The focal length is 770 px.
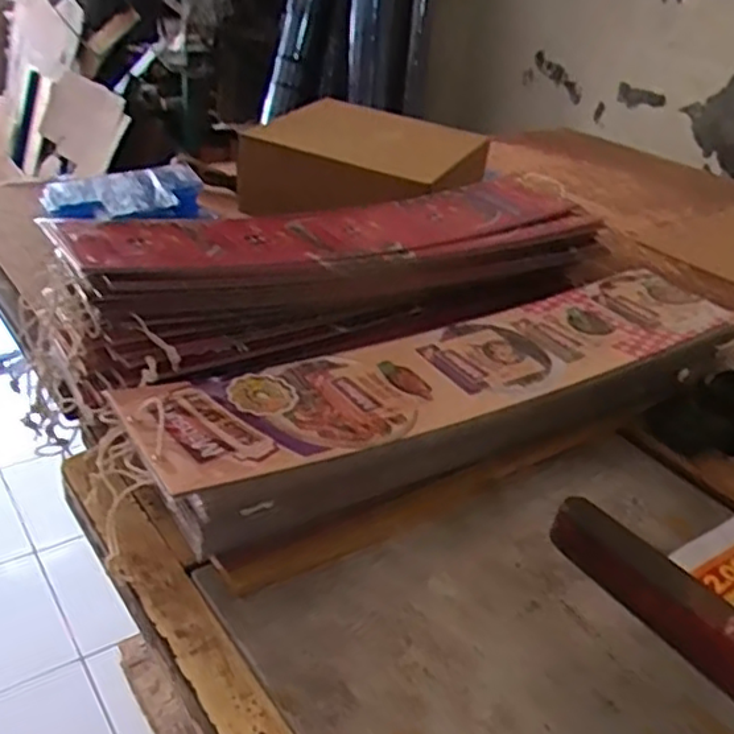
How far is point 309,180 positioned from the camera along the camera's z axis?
870mm

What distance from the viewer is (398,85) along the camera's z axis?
2338 mm

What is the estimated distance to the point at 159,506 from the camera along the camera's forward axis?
0.56m

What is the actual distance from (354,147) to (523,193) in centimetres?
30.6

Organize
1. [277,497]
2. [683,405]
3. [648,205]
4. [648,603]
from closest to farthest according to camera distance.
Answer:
[648,603] → [277,497] → [683,405] → [648,205]

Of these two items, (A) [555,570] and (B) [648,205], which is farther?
(B) [648,205]

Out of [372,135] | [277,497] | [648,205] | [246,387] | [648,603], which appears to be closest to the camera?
[648,603]

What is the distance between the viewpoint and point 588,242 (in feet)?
2.78

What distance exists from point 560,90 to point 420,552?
2.01 meters

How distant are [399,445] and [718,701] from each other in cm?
25.8

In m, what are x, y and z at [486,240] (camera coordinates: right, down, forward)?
(0.124, -0.131, 0.803)

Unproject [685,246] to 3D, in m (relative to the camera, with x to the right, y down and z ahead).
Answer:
(0.488, -0.185, 1.179)

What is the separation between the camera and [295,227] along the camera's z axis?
738mm

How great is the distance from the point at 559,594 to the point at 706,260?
32.52 inches

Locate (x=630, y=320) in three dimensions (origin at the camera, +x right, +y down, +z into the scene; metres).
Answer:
(0.254, -0.045, 0.745)

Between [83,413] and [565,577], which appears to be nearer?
[565,577]

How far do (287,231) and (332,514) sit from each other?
296mm

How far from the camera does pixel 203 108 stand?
2.70 metres

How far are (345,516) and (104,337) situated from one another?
230 mm

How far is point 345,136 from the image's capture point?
1097 mm

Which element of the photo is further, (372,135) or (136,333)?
(372,135)

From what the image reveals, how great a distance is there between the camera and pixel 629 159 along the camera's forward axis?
4.512ft

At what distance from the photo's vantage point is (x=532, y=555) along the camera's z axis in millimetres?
558
